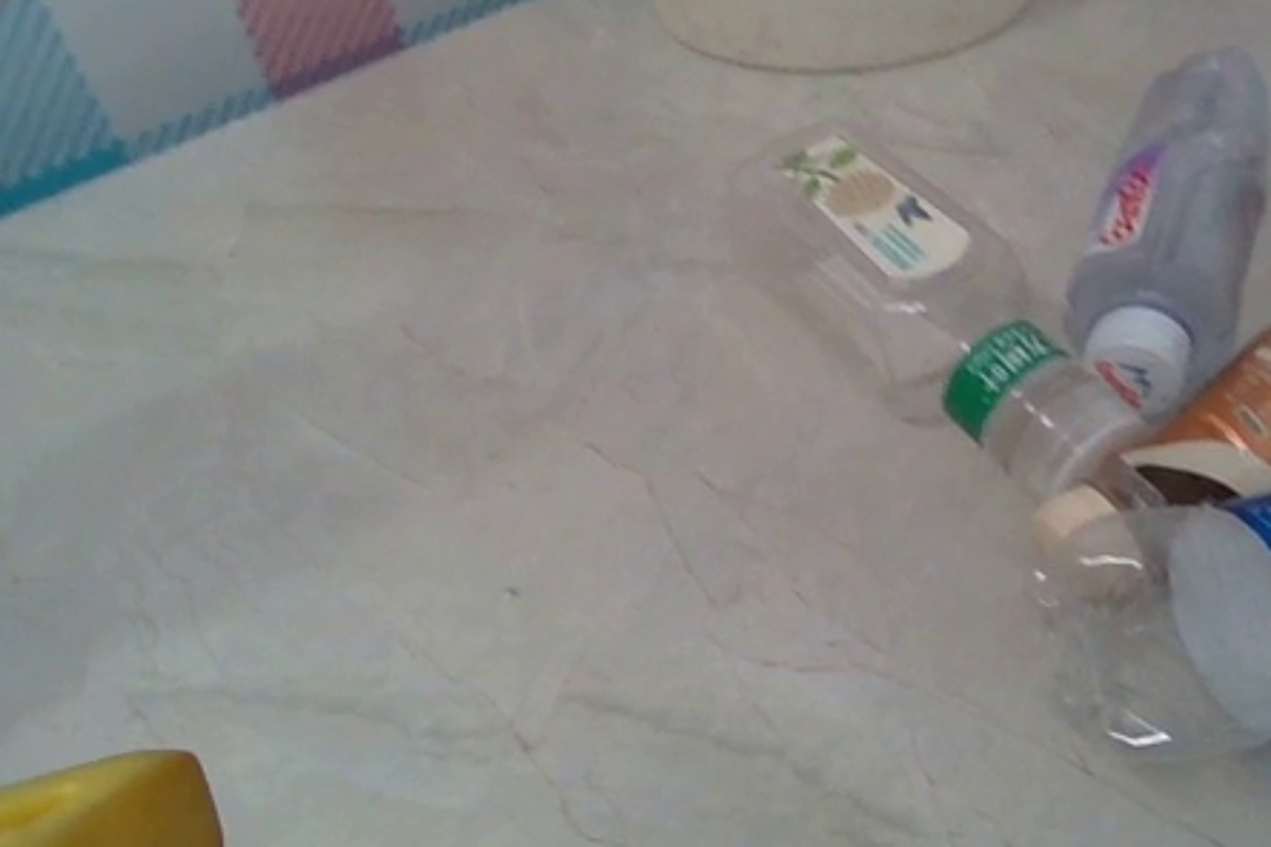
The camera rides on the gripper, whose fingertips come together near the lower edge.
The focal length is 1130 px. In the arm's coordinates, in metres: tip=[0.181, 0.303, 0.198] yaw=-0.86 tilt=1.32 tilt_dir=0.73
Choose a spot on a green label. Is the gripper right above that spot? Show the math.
Green label: at (1017, 350)
Where the gripper would land: below the picture
Offset right in the picture ~ 0.066 m
Offset up in the picture ~ 0.218 m
Picture right, in the arm's axes = (cos(yaw), sin(yaw)) = (cos(-0.86), sin(-0.86)) = (0.652, -0.758)
Picture up, in the arm's axes = (-sin(yaw), cos(yaw)) = (0.758, 0.652)
Move = offset right * picture right + offset up * picture up = 0.066 * (0.652, -0.758) + 0.218 * (0.758, 0.652) = (0.208, 0.092) m
Goal = tip + move = (0.181, 0.303) + (0.208, 0.092) = (0.389, 0.395) m
Distance to move = sqrt(0.208**2 + 0.092**2) = 0.227 m
Lined up (within 0.02 m)? 0.227 >= 0.02, so no
